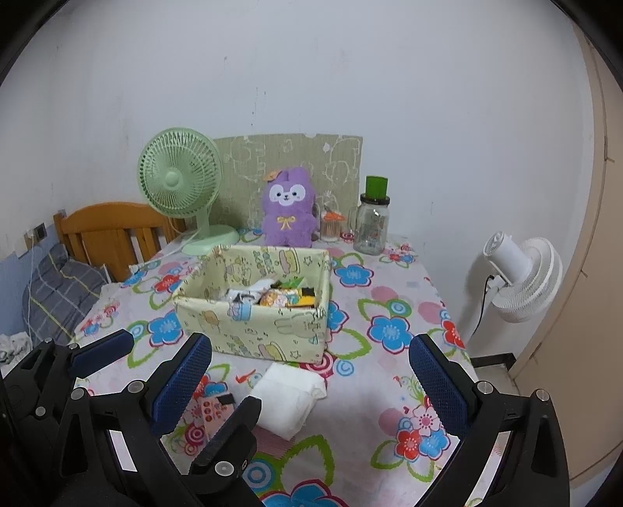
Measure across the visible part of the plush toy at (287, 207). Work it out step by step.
True size ≈ 12.6 cm
Endpoints: (263, 207), (312, 207)
Apparent size = 312 − 263 = 49 px
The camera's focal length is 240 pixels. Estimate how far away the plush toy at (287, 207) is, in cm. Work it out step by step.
Depth = focal length × true size ÷ apparent size = 240 × 12.6 ÷ 49 = 61.7 cm
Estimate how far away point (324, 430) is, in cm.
22.4
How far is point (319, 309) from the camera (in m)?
0.26
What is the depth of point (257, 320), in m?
0.26
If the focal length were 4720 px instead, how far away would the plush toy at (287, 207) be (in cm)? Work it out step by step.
Depth = focal length × true size ÷ apparent size = 4720 × 12.6 ÷ 49 = 1213.7 cm
